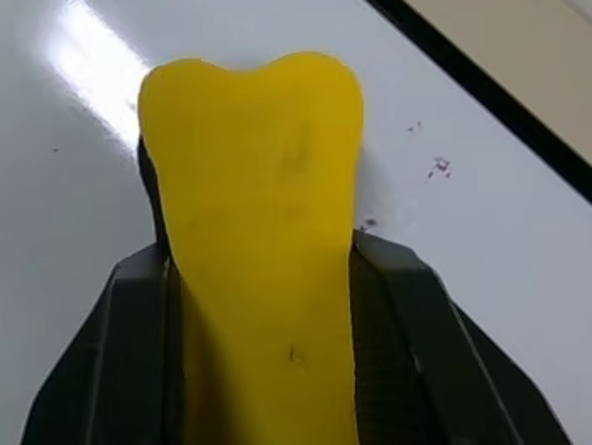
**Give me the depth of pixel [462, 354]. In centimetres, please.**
about 7.3 cm

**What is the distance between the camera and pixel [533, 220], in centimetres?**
about 12.4 cm

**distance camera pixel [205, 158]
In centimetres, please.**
about 9.4 cm

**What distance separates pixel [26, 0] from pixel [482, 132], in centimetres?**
about 9.2 cm

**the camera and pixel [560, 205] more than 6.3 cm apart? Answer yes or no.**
yes

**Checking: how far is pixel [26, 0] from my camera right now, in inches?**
about 5.0 in

